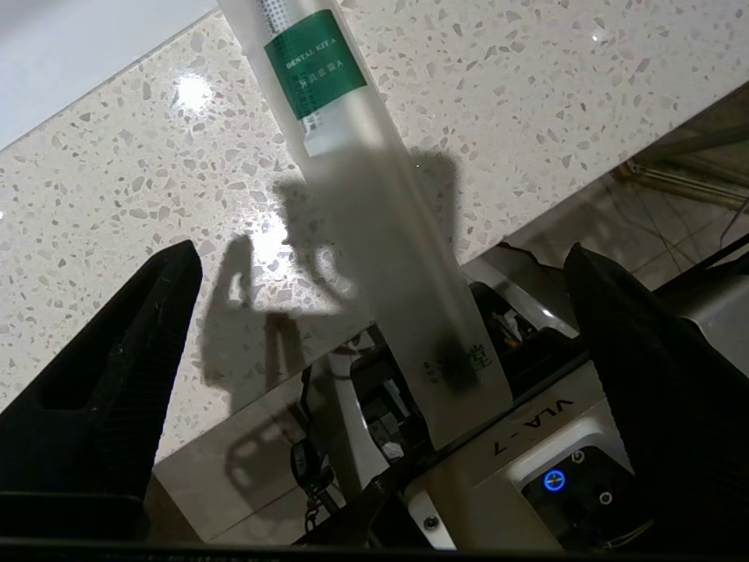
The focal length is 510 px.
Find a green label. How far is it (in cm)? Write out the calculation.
Pixel: (316, 69)
Edge pixels: (278, 80), (347, 46)
Size in pixels = √((347 − 278)² + (80 − 46)²) = 77 px
Physical size ≈ 2.6 cm
Distance = focal length × physical size ÷ size in pixels = 510 × 2.6 ÷ 77 = 17.2 cm
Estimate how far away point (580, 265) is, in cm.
12.3
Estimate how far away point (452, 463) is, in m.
0.35
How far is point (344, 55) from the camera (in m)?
0.17
